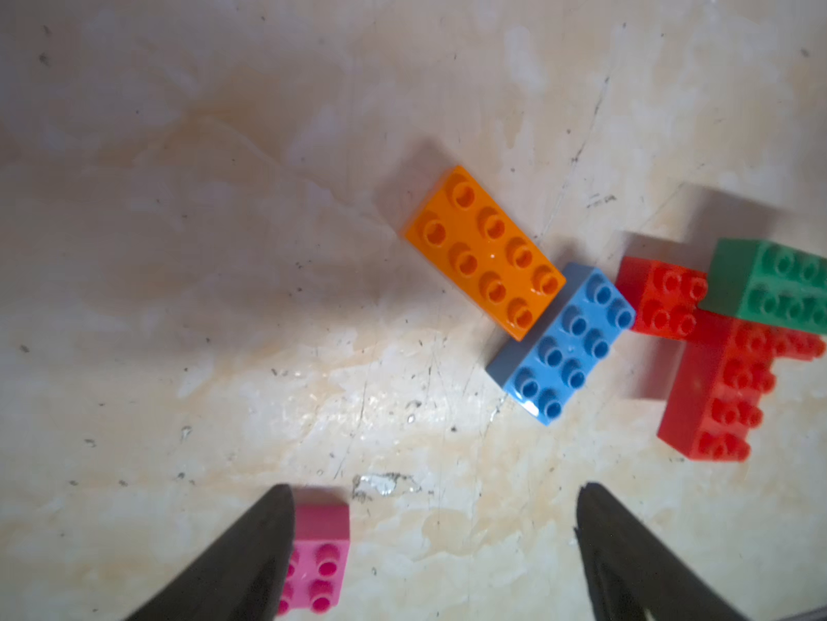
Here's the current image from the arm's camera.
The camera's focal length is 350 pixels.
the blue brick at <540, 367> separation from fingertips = 3.0 inches.
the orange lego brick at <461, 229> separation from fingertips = 3.3 inches.
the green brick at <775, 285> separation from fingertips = 6.7 inches.
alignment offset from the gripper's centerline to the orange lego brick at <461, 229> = 0.4 inches right, then 2.1 inches up.
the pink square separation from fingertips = 3.5 inches.
